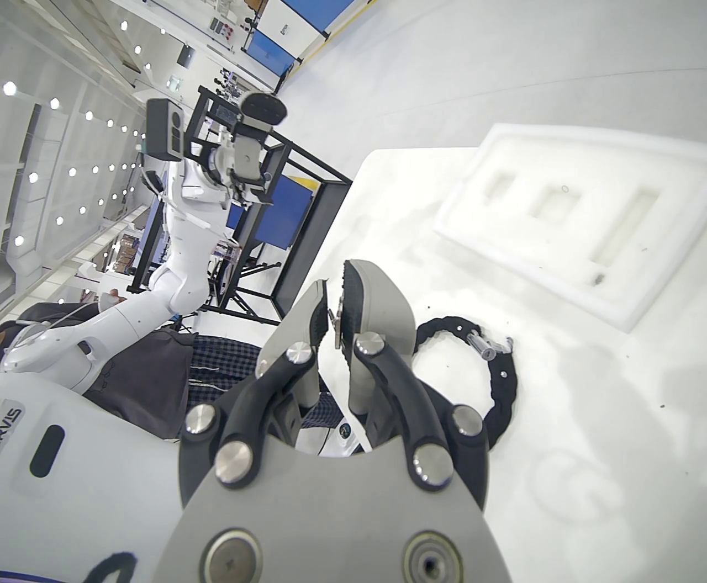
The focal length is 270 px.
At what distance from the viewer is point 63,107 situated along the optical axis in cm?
406.1

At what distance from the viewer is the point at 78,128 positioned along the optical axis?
15.236ft

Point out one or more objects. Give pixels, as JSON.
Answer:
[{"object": "small key", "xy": [333, 320]}]

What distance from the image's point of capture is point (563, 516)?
254mm

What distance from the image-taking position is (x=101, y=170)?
5.47 m

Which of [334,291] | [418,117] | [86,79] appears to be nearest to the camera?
[334,291]

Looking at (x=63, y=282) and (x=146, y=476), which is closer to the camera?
(x=146, y=476)

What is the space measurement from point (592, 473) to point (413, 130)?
1835 mm

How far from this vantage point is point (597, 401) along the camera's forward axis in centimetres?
26.3

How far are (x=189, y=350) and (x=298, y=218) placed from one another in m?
1.80

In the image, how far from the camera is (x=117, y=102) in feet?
17.36

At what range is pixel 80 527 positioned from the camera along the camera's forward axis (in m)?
0.28

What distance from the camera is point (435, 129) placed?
1.48 m

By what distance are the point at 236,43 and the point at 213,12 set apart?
518 millimetres

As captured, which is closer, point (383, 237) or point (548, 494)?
point (548, 494)

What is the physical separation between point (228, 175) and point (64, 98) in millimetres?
6408

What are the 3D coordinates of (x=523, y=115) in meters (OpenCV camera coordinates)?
(0.815, -0.737, 1.071)

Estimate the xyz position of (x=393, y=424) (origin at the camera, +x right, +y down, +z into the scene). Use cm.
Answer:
(1.6, 3.9, 7.3)
